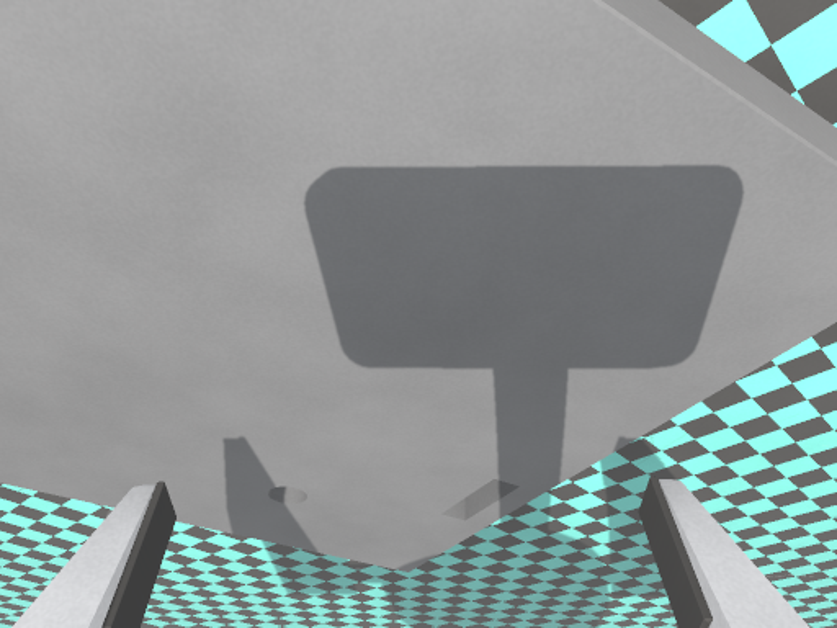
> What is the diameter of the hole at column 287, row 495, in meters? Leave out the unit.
0.012
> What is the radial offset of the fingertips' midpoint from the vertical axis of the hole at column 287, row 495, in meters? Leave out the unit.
0.077
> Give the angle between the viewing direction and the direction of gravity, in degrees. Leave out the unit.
50
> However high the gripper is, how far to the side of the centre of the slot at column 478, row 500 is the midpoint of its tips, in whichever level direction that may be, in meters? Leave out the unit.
0.071
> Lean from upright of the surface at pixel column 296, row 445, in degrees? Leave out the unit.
90
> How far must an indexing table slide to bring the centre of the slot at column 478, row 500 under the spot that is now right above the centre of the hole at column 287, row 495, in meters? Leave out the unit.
0.059
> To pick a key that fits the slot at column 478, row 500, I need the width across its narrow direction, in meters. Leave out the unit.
0.009
